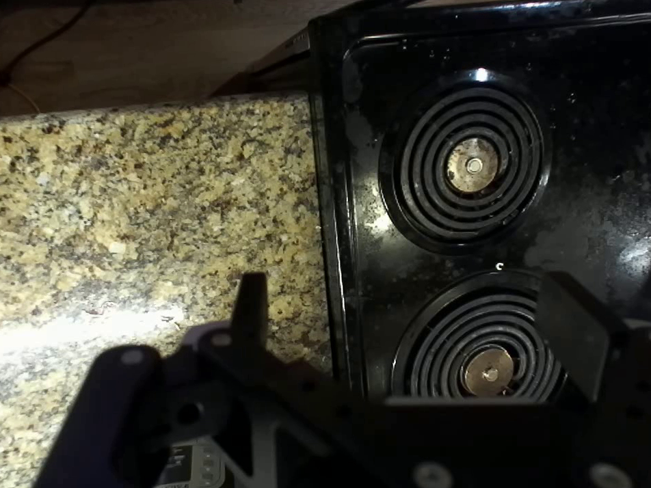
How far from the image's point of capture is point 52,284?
0.521 meters

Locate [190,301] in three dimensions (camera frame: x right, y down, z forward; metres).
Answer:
(-0.150, 0.063, 0.553)

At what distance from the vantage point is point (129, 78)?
1484mm

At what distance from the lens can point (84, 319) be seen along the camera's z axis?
53.6cm

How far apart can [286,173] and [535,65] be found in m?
0.263

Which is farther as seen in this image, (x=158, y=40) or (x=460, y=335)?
(x=158, y=40)

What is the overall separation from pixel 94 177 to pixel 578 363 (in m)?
0.486

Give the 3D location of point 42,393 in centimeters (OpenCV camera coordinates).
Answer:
(-31.2, 16.5, 54.6)

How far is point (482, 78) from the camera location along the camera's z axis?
46.5cm

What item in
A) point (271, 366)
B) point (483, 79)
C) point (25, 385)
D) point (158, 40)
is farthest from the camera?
point (158, 40)

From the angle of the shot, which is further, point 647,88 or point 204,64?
point 204,64

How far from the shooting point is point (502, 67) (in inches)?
18.35

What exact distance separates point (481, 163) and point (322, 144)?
15.3 cm

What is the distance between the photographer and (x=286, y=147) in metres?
0.537

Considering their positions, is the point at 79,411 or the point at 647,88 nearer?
the point at 79,411

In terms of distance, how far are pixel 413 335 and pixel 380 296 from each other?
1.90 inches

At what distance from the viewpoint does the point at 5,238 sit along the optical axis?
50.1 cm

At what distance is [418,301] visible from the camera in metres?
0.500

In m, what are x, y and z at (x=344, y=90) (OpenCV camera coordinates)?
(0.017, -0.138, 0.452)

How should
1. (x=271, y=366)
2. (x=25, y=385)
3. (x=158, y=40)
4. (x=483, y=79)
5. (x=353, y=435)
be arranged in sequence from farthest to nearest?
(x=158, y=40) → (x=25, y=385) → (x=483, y=79) → (x=271, y=366) → (x=353, y=435)

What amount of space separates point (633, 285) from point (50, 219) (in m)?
0.617

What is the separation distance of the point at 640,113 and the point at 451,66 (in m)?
0.203

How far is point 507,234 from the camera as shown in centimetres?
50.2
